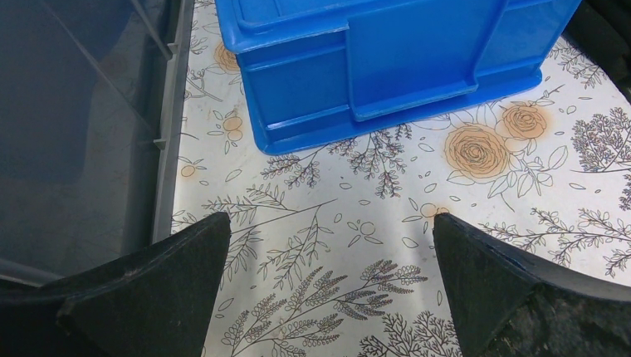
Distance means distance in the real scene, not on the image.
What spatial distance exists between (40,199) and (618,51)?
328 millimetres

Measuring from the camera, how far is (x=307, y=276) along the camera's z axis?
191 mm

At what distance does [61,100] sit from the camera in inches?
6.29

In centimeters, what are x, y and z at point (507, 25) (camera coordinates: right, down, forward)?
(10.4, -8.3, 18.7)

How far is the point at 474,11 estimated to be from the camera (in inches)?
6.83

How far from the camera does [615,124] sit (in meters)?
0.218

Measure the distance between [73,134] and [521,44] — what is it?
0.241 metres

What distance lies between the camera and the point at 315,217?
0.675ft

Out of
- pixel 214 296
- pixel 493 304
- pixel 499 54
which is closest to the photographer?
pixel 493 304

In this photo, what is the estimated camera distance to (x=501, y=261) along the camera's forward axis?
0.090m

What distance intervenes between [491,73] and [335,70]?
4.15 inches

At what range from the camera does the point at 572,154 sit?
21.1 cm

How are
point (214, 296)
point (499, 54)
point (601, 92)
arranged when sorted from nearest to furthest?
1. point (214, 296)
2. point (499, 54)
3. point (601, 92)

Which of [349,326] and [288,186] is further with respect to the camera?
[288,186]

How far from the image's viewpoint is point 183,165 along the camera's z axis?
0.749 feet

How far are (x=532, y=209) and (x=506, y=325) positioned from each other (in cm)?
13.7

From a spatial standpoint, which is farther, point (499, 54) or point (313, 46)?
point (499, 54)

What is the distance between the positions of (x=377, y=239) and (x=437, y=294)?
0.136 feet

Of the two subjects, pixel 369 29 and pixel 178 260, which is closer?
pixel 178 260

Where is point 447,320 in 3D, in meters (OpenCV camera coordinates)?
(0.066, 0.071, 0.175)

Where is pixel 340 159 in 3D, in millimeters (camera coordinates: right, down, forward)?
(16, -12, 222)

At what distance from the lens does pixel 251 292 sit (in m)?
0.190

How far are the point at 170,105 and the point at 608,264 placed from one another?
279 mm
